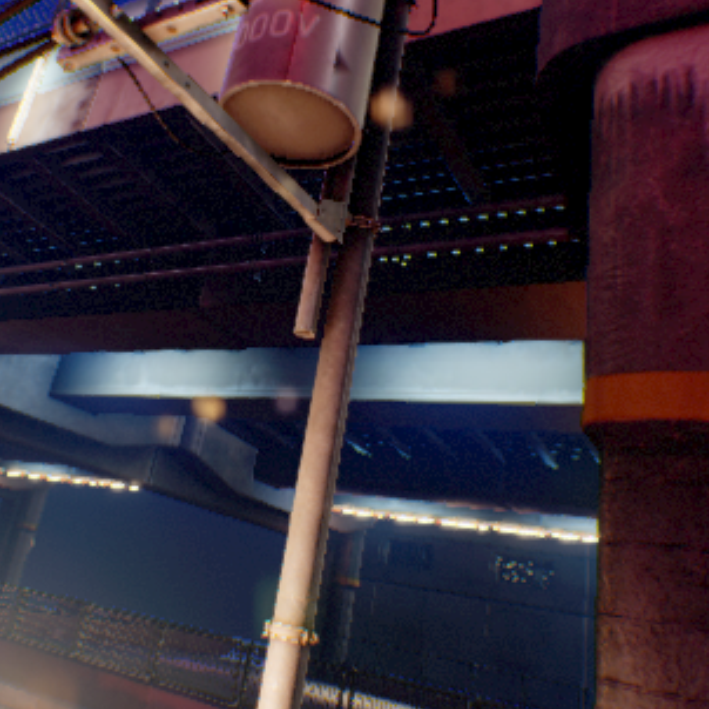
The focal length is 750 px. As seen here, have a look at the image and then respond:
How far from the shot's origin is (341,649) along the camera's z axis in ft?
130

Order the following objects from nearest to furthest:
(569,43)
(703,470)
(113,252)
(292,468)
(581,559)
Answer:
(703,470), (569,43), (113,252), (292,468), (581,559)

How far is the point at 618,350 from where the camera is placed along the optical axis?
17.6ft

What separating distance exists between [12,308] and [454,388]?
9.91 m

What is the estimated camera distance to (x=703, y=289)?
520 centimetres

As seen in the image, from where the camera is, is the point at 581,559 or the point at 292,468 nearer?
the point at 292,468

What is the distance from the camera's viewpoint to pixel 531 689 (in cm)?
4460

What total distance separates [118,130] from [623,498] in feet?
29.4

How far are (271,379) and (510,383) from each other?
6.10 meters

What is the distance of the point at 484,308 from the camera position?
11552 mm

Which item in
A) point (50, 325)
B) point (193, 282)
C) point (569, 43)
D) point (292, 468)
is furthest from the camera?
point (292, 468)

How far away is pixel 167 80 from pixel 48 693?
62.8 ft

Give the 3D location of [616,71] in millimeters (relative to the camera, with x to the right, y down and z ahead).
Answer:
(2103, -2338, 6137)

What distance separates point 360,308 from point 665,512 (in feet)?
7.49

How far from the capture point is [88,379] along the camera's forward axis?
22299mm

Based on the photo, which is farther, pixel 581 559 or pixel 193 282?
pixel 581 559

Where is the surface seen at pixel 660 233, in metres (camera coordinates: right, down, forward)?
(2.13, -0.89, 5.46)

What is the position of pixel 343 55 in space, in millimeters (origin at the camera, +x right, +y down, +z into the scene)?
(-66, -1553, 3734)

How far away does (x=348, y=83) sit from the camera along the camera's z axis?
12.3 ft

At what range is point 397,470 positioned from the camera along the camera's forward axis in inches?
1145

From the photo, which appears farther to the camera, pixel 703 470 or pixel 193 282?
pixel 193 282

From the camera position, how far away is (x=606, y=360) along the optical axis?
5400 mm

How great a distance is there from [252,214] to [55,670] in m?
12.8
